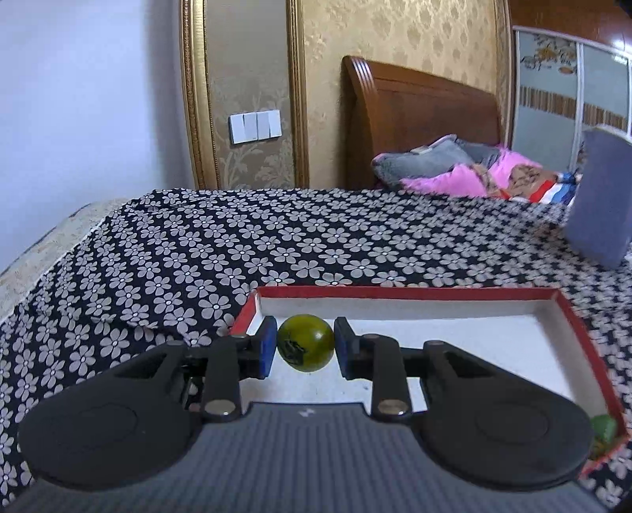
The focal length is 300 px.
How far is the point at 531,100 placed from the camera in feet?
7.325

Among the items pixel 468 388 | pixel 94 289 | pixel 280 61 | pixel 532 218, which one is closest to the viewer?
pixel 468 388

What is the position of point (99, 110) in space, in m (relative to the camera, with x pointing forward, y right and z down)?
(0.598, -0.576, -0.393)

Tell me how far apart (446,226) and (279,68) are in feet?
2.412

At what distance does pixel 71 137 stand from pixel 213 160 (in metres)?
0.443

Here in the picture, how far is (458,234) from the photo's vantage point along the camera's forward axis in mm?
402

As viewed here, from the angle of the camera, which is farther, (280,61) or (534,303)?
(280,61)

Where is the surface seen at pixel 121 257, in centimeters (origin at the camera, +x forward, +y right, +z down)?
(37.7, -27.5, 0.8)

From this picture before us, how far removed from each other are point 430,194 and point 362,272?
11.26 inches

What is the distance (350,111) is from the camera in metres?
1.071

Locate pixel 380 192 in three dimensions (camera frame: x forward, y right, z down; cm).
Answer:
(54.1, 14.0, -11.2)

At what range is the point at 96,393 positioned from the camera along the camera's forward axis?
54mm

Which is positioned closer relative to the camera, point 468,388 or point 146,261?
point 468,388

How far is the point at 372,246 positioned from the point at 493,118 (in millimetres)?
2256

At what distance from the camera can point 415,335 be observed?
0.241 metres

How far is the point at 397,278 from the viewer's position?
320 mm

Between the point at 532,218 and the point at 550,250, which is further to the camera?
the point at 532,218

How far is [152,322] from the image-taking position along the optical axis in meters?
0.264

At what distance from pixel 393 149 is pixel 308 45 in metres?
0.545

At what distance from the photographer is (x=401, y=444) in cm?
4.9

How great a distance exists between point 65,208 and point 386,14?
1.485 metres

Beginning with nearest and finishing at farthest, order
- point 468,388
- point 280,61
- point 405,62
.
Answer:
point 468,388, point 280,61, point 405,62

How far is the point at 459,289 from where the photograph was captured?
0.785 feet
